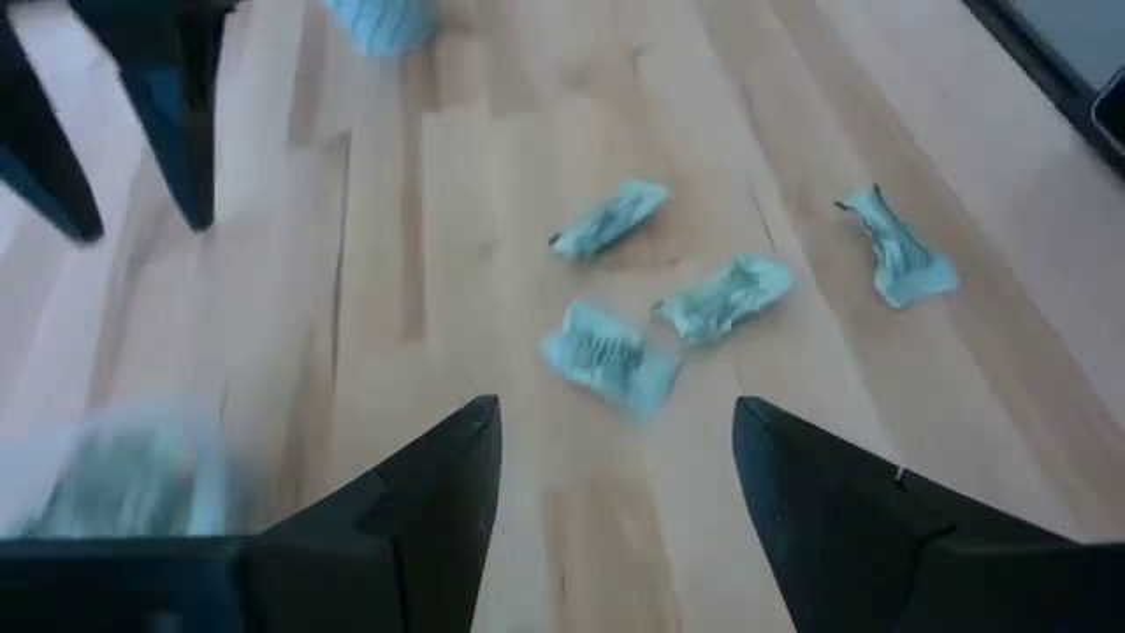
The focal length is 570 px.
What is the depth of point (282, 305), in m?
0.29
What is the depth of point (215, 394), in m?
0.27
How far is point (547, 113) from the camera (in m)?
0.32
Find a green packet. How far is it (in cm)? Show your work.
Position in the image: (595, 350)
Edges: (560, 329), (667, 393)
Size in pixels = √((667 − 560)² + (393 − 329)²) = 125 px
Actual size ≈ 5.4 cm
Depth = focal length × actual size ÷ size in pixels = 570 × 5.4 ÷ 125 = 24.6 cm
